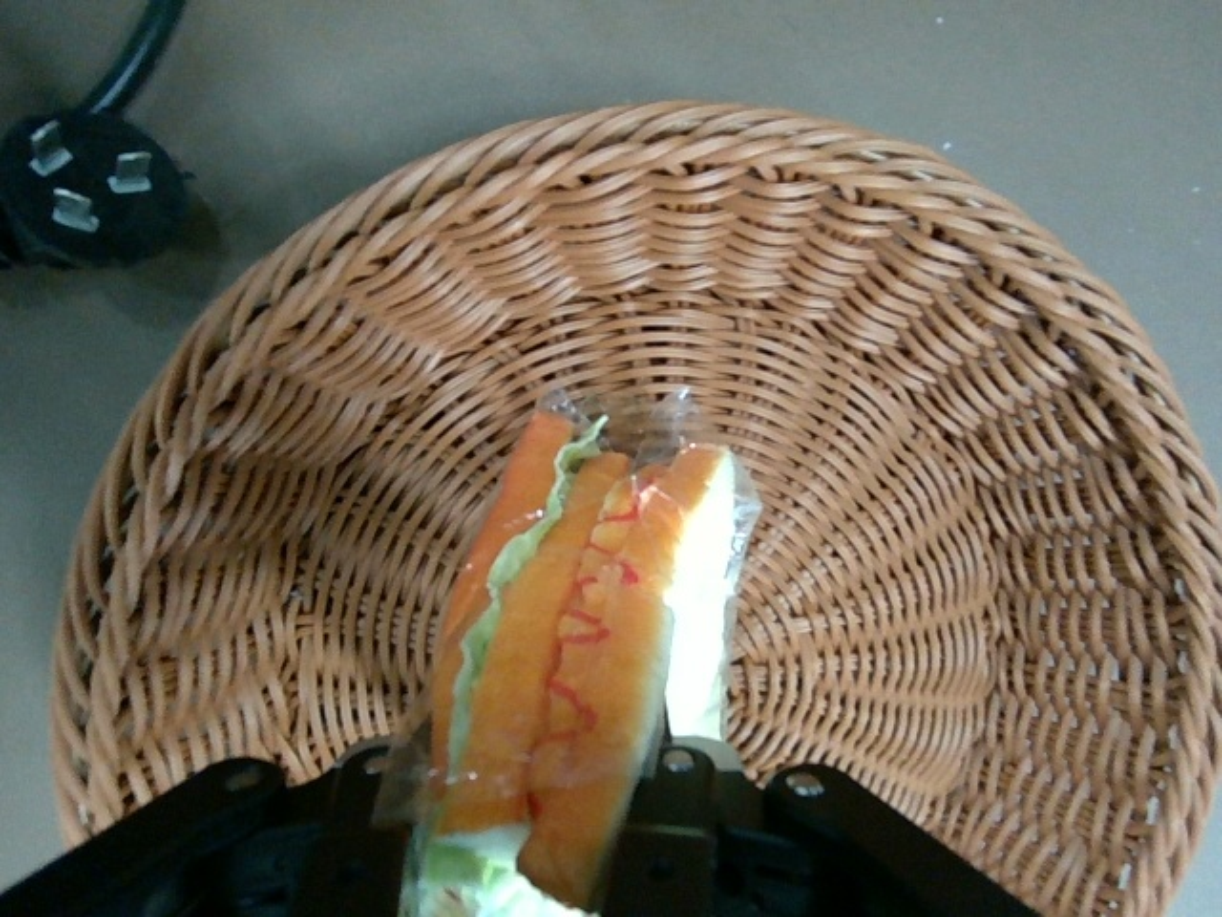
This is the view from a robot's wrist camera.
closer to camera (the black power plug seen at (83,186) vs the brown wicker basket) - the black power plug
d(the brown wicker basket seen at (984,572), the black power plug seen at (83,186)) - 26.7 centimetres
